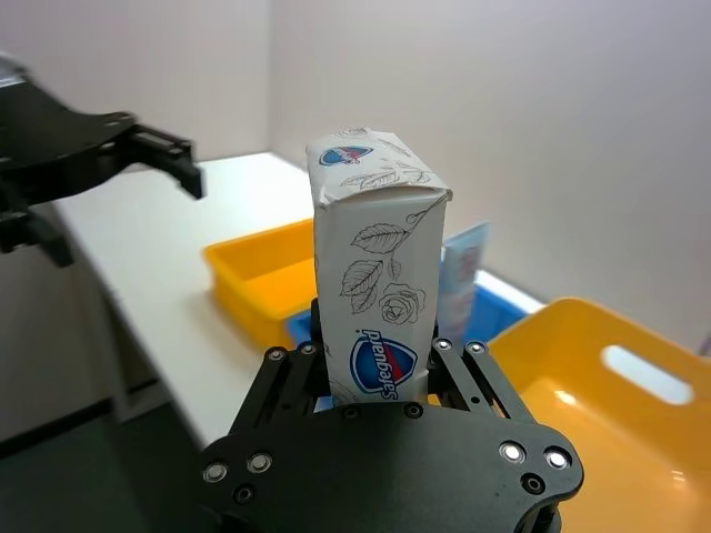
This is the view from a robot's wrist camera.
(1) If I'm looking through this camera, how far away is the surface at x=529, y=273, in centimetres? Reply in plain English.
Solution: Along the camera's viewing axis, the surface at x=529, y=273 is 68.1 centimetres out.
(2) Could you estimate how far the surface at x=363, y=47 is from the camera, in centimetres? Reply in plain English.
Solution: From the viewpoint of this photo, the surface at x=363, y=47 is 77.1 centimetres away.
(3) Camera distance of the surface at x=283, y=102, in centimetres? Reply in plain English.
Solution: From where the picture was taken, the surface at x=283, y=102 is about 101.3 centimetres away.
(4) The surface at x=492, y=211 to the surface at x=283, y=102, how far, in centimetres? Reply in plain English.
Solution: The surface at x=283, y=102 lies at a distance from the surface at x=492, y=211 of about 58.2 centimetres.
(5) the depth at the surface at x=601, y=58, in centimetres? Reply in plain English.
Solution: Relative to the camera, the surface at x=601, y=58 sits at a depth of 50.3 centimetres.
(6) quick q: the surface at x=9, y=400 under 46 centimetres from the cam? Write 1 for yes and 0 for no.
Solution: 0
